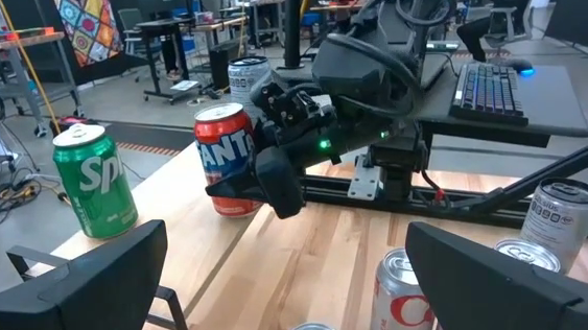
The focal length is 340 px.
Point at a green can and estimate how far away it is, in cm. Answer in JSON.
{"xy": [88, 161], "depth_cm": 34.5}
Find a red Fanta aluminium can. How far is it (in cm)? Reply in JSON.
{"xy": [222, 127], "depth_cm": 35.1}
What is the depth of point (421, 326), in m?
0.348
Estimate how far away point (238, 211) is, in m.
0.404
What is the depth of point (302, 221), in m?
0.630
